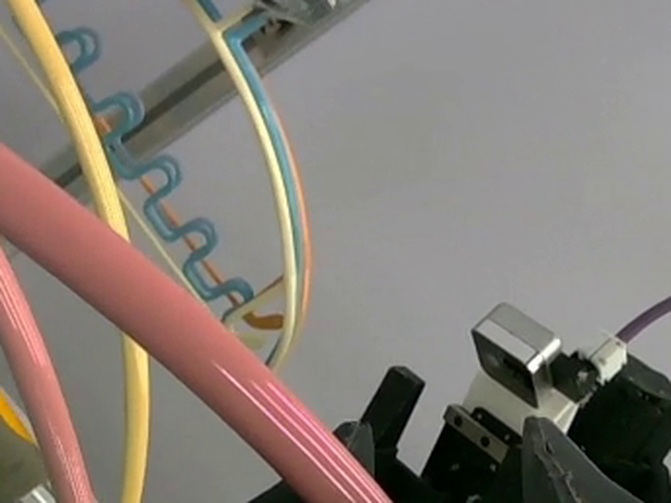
- Relative to the camera, is the spot at (12, 488) nearer than the spot at (363, 328)?
- yes
- Tell me the distance from the viewpoint to the spot at (59, 420).
- The estimated depth of the spot at (59, 420) from the camera is 18.8 centimeters.
- What's the depth of the spot at (636, 307) in this frame?
- Along the camera's viewing axis, the spot at (636, 307) is 75.3 centimeters out.
- Which is nearer to us in this shot, the spot at (28, 474) or the spot at (346, 236)?
- Weighing the spot at (28, 474) against the spot at (346, 236) for camera distance, the nearer is the spot at (28, 474).
- Can you measure the spot at (59, 420) to the spot at (346, 236)?
- The estimated distance from the spot at (346, 236) to the spot at (59, 420) is 58.2 centimeters.
- If I'm looking through this camera, how far away is the spot at (305, 367)?
- Along the camera's viewing axis, the spot at (305, 367) is 79.8 centimeters out.
- How far are the spot at (363, 328) and the spot at (305, 367) from each other?
- Taking depth into account, the spot at (363, 328) and the spot at (305, 367) are 7.5 centimeters apart.
